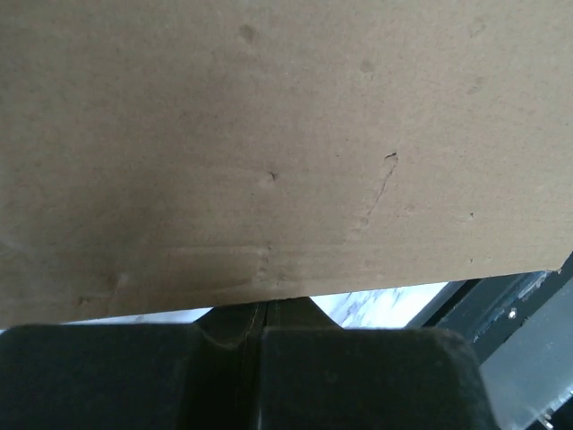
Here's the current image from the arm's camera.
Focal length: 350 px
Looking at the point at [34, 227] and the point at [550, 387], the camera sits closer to the point at [34, 227].
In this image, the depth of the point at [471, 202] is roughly 106 millimeters.
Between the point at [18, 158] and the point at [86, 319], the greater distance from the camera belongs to the point at [86, 319].
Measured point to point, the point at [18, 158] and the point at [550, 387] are 708 millimeters apart.
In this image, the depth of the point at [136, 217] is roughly 68 millimeters.
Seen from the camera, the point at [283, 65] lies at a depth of 63 millimeters.
